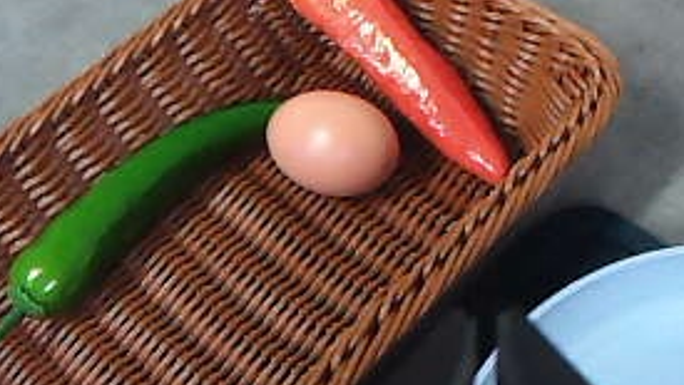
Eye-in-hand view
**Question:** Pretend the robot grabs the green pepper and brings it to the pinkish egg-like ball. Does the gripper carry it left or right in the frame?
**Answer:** right

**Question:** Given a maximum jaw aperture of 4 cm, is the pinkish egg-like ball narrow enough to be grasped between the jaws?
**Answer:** No.

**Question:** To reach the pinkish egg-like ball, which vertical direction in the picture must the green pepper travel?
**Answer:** up

